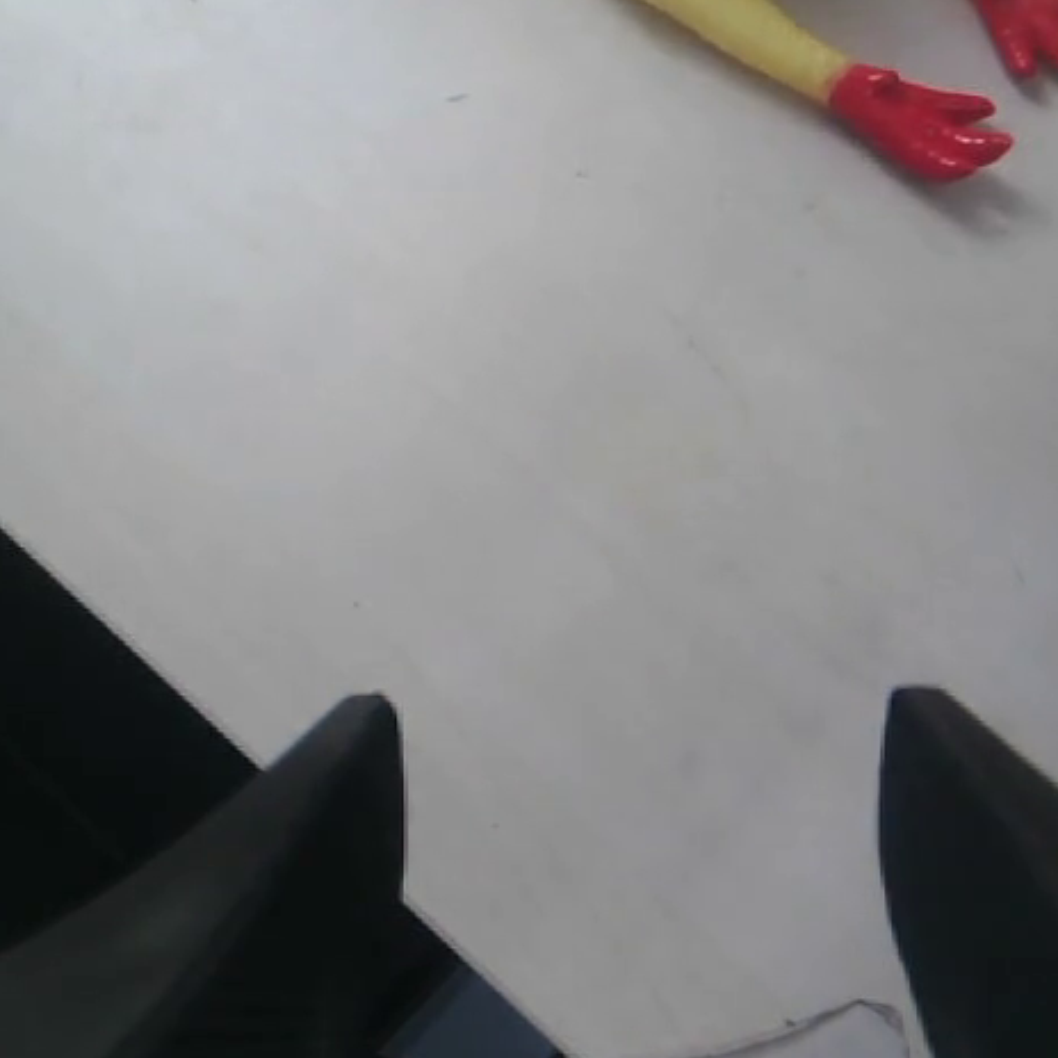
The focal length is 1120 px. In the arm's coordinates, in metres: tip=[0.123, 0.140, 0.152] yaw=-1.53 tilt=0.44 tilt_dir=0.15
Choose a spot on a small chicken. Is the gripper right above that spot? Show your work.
Small chicken: pixel (1038, 17)
Spot straight below the gripper: (661, 650)
Offset right in the image ~ 0.095 m
Offset up in the image ~ 0.165 m
Image right, in the arm's axes = (cos(yaw), sin(yaw)) = (cos(-1.53), sin(-1.53)) = (0.041, -0.999)
Image up, in the arm's axes = (-sin(yaw), cos(yaw)) = (0.999, 0.041)
Move = offset right * image right + offset up * image up = 0.095 * (0.041, -0.999) + 0.165 * (0.999, 0.041) = (0.169, -0.088) m
Target = tip + move = (0.123, 0.140) + (0.169, -0.088) = (0.292, 0.052) m
Distance to move = sqrt(0.169**2 + (-0.088)**2) = 0.191 m
Lined up (within 0.02 m)? 0.191 >= 0.02, so no
